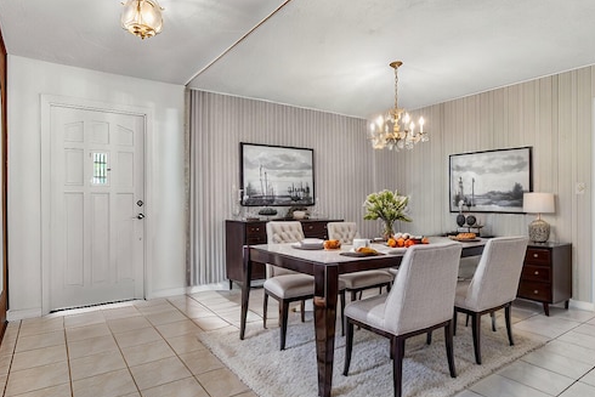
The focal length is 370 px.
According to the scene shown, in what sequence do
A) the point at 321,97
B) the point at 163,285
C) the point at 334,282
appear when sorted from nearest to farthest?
1. the point at 334,282
2. the point at 163,285
3. the point at 321,97

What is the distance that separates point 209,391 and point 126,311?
2004 mm

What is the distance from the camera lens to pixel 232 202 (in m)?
4.89

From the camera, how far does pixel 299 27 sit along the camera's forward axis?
3.07 metres

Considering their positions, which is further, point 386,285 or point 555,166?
point 555,166

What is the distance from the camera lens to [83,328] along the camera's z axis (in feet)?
10.6

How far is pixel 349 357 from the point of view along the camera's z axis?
2.43 m

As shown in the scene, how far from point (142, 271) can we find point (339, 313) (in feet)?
7.59

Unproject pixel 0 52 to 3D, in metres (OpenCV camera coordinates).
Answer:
(-2.59, -1.27, 3.03)

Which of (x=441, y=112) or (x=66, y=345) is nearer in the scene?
(x=66, y=345)

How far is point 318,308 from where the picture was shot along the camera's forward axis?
2.19m

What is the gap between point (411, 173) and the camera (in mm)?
5928

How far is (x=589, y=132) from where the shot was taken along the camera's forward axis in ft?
13.4

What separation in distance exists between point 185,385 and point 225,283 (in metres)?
2.54

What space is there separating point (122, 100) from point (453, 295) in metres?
3.81

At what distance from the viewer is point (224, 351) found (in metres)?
2.75

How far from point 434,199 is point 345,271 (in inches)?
146

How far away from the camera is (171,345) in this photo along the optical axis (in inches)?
114

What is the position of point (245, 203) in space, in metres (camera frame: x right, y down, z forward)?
(-0.71, 0.07, 4.96)

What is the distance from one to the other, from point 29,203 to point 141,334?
5.85 ft

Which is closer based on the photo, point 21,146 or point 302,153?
point 21,146

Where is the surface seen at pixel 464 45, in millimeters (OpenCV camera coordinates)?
(1512, -1398, 3513)

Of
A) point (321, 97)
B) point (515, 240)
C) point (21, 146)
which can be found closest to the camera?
point (515, 240)
